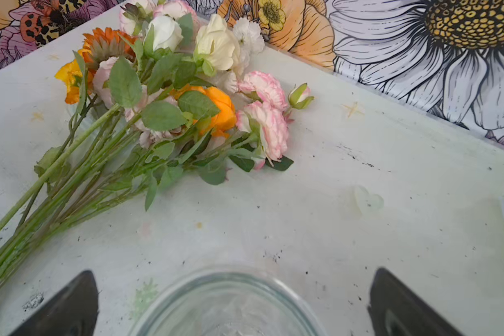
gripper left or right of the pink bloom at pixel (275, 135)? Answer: left
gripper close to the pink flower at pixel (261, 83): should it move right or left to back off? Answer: left
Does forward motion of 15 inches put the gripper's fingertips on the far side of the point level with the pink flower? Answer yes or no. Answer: yes
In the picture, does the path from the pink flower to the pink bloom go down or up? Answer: down
